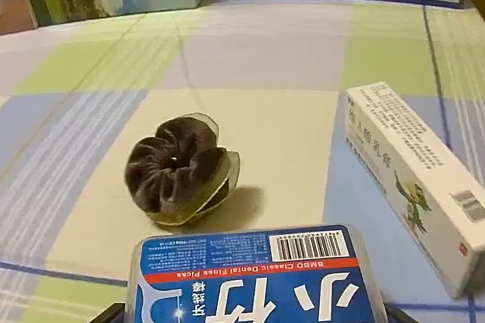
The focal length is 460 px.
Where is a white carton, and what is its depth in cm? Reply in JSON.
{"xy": [437, 198], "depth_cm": 19.3}
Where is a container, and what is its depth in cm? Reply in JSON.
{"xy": [248, 311], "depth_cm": 12.6}
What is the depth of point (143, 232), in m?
0.248
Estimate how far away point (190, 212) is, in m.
0.229
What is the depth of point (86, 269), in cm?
23.3
